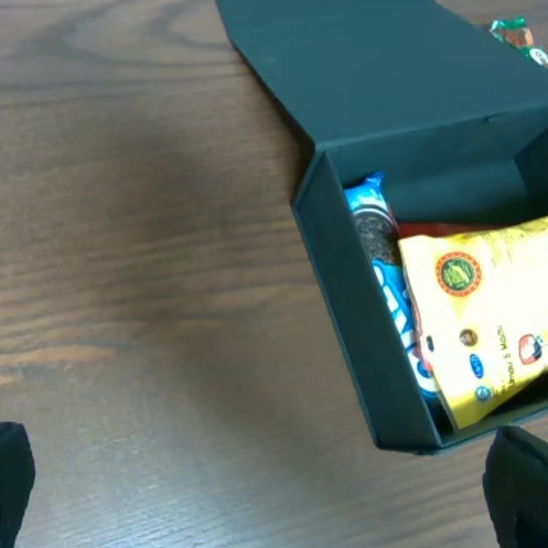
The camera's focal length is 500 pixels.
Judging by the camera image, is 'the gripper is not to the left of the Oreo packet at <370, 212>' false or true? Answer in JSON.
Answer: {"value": "false"}
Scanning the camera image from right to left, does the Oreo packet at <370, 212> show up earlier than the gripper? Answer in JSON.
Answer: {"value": "yes"}
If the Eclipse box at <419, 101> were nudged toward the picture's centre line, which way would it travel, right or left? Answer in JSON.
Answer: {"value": "left"}
